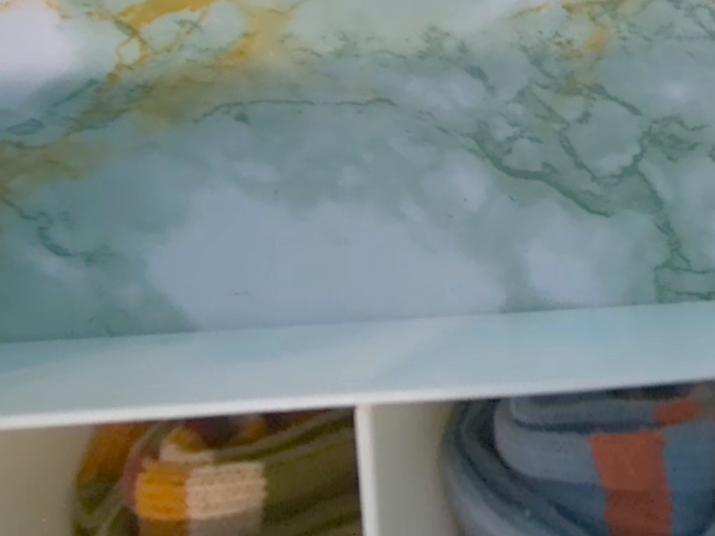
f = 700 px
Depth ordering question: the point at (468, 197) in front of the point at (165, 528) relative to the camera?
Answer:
no
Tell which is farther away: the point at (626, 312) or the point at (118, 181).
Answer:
The point at (118, 181) is further.
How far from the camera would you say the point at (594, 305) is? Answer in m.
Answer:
0.159 m.
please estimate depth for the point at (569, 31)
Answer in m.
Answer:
I'd estimate 0.157 m.
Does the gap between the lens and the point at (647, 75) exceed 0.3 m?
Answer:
no
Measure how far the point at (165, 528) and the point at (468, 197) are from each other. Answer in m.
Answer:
Best guess: 0.085 m.
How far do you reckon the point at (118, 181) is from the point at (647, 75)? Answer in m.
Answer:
Straight line: 0.132 m.
